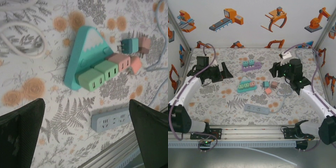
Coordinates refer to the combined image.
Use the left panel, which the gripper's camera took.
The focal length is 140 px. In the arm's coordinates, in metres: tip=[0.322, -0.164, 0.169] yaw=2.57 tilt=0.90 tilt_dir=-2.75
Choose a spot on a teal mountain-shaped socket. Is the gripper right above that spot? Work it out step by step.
Teal mountain-shaped socket: pixel (83, 59)
Where the gripper would land: (40, 82)
Gap right in the image ~ 0.075 m
Gap up in the image ~ 0.046 m
Image right, in the arm's axes = (cos(yaw), sin(yaw)) = (cos(2.57), sin(2.57)) = (-0.841, 0.541)
Image up, in the arm's axes = (-sin(yaw), cos(yaw)) = (-0.541, -0.841)
Move = gap right * image right + gap up * image up = 0.075 * (-0.841, 0.541) + 0.046 * (-0.541, -0.841) = (-0.088, 0.002) m
Goal = tip + move = (0.322, -0.164) + (-0.088, 0.002) = (0.234, -0.162) m
Distance to move = sqrt((-0.088)**2 + 0.002**2) = 0.088 m
Lined up (within 0.02 m)? 0.088 >= 0.02, so no
